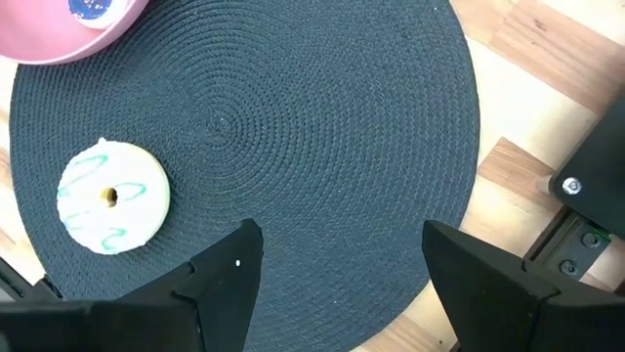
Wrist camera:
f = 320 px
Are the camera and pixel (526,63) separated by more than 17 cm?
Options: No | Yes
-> Yes
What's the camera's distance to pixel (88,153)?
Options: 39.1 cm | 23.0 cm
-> 23.0 cm
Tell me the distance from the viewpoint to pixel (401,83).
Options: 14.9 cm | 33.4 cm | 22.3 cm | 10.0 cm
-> 22.3 cm
